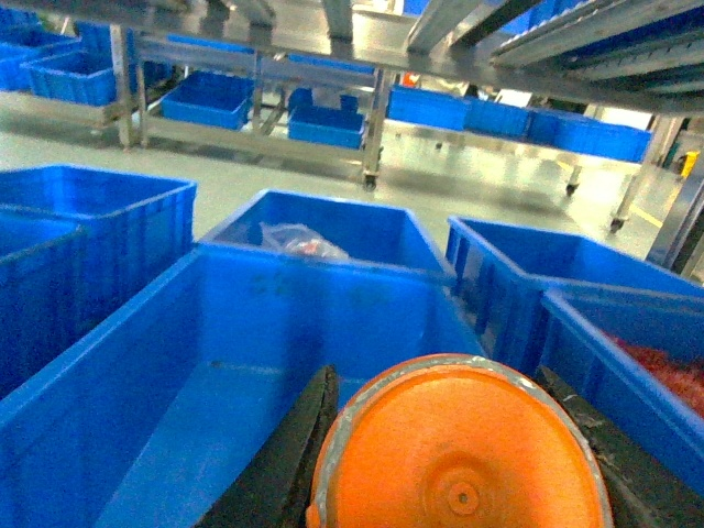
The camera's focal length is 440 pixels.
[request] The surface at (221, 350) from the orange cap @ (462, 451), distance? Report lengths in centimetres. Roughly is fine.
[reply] Best guess: 57 centimetres.
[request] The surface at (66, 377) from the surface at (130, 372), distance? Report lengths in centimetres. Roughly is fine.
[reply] Best guess: 10 centimetres.
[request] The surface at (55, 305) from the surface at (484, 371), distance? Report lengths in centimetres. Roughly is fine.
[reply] Best guess: 62 centimetres.
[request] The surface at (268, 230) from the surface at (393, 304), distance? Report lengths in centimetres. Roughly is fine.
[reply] Best guess: 38 centimetres.
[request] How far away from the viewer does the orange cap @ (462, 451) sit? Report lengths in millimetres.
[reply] I'd say 65 millimetres.
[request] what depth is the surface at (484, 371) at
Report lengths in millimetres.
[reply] It's 68 millimetres away.
